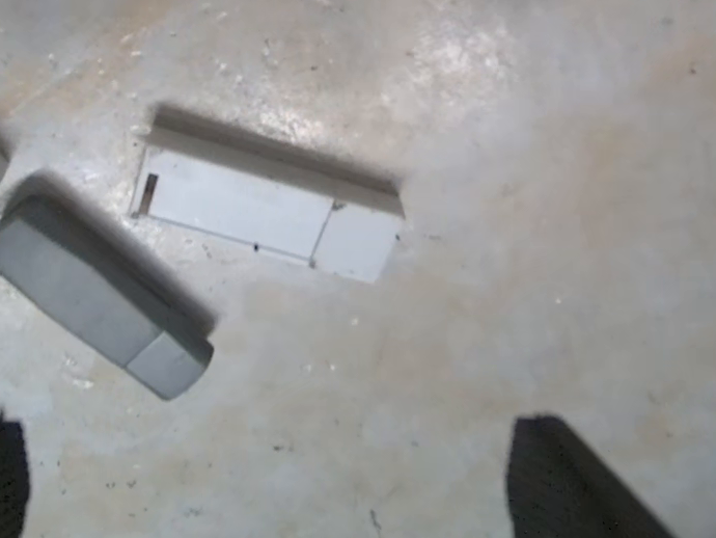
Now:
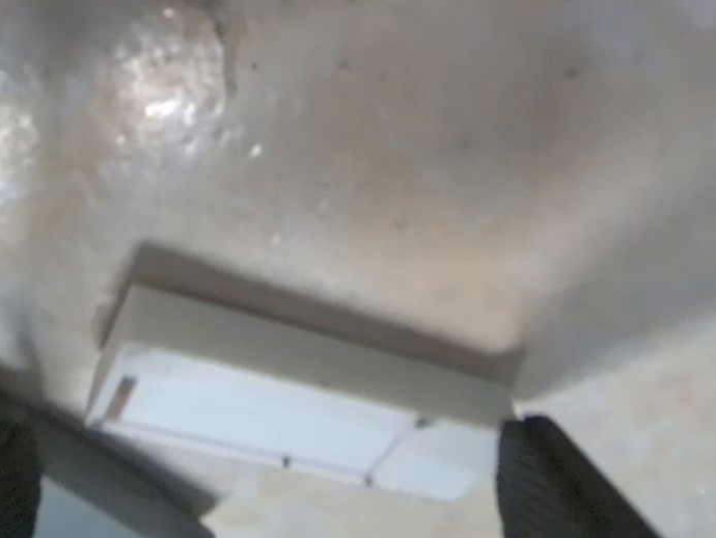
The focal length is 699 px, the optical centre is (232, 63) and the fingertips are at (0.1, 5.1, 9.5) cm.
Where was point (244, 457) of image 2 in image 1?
[228, 244]
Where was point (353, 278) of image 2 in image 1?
[290, 110]
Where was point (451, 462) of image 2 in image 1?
[362, 241]
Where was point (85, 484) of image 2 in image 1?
[121, 280]
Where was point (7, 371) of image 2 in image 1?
[76, 192]
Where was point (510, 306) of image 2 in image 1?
[390, 133]
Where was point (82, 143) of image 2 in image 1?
[127, 20]
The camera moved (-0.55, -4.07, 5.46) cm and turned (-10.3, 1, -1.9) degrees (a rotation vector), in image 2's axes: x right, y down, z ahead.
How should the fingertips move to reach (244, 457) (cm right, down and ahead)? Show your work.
In image 1: (228, 244)
Lens distortion: small
Without the rotation = (228, 244) rotated by (10.3, -1, 1.9) degrees = (212, 114)
Shift in y = 114 − 457 = -343 px
Pixels from centre = 114 − 63 = 51 px
Depth = (focal length × move down − pixels from centre × move ahead) ÷ shift = (699 × (-4.07) − 51 × 5.46) ÷ (-343) = (-2844.93 − 278.46) ÷ (-343) = -3123.39 ÷ (-343) = 9.1 cm
Right of the camera ≈ 0.1 cm
Down from the camera ≈ 4.8 cm
Offset = (right, down, depth) − fingertips = (0.1, 4.8, 9.1) − (0.1, 5.1, 9.5) = (0.0, -0.3, -0.4) cm
Would the fingertips close on that exact spot? yes
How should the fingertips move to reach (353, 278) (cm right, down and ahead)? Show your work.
In image 1: (290, 110)
Lens distortion: small
Without the rotation = (290, 110) rotated by (10.3, -1, 1.9) degrees = (278, -14)
Shift in y = -14 − 278 = -292 px
Pixels from centre = -14 − 63 = -77 px
Depth = (focal length × move down − pixels from centre × move ahead) ÷ shift = (699 × (-4.07) − (-77) × 5.46) ÷ (-292) = (-2844.93 − (-420.42)) ÷ (-292) = -2424.51 ÷ (-292) = 8.3 cm
Right of the camera ≈ 1.4 cm
Down from the camera ≈ 2.4 cm
Offset = (right, down, depth) − fingertips = (1.4, 2.4, 8.3) − (0.1, 5.1, 9.5) = (1.3, -2.7, -1.2) cm
Would the fingertips close on that exact spot? no
